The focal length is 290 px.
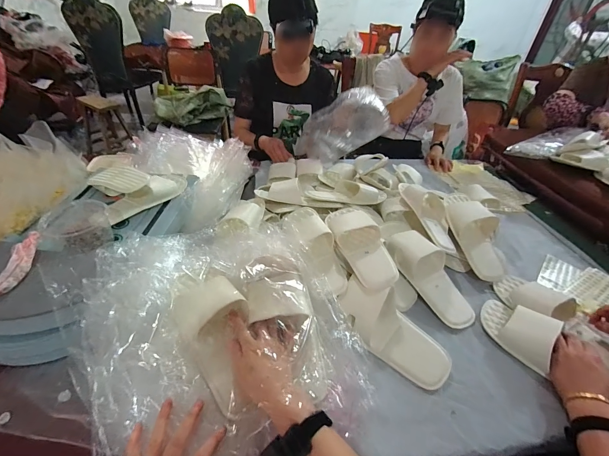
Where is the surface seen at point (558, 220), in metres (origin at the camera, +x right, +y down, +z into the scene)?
(0.755, -0.022, 0.870)

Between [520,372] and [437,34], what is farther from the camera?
[437,34]

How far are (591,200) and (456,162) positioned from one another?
40.5 centimetres

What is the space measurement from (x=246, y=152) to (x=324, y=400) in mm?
769

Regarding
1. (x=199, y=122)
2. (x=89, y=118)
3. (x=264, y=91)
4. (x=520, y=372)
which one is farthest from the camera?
(x=89, y=118)

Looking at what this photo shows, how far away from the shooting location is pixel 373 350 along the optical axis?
1.730 feet

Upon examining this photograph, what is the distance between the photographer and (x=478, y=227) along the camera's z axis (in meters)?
0.72

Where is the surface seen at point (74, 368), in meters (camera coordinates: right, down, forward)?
(-0.347, 0.212, 0.442)

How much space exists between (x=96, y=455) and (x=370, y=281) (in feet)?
1.59

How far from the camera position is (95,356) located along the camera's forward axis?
1.309 feet

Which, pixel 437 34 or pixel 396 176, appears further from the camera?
pixel 437 34

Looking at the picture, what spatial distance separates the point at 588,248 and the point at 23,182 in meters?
1.37

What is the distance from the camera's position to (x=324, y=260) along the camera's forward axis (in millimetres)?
623

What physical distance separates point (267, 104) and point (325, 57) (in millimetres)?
1760

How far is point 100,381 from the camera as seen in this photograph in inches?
15.65

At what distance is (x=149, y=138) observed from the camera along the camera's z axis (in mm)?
889

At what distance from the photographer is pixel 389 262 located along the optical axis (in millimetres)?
580

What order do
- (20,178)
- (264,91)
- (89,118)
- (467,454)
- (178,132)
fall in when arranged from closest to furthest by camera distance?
1. (467,454)
2. (20,178)
3. (178,132)
4. (264,91)
5. (89,118)

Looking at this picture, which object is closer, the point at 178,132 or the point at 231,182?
the point at 231,182

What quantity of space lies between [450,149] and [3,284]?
154.8 cm

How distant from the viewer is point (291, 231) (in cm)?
57.4

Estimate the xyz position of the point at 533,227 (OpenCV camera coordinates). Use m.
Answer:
(0.655, -0.002, 0.837)

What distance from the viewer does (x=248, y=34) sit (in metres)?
2.04
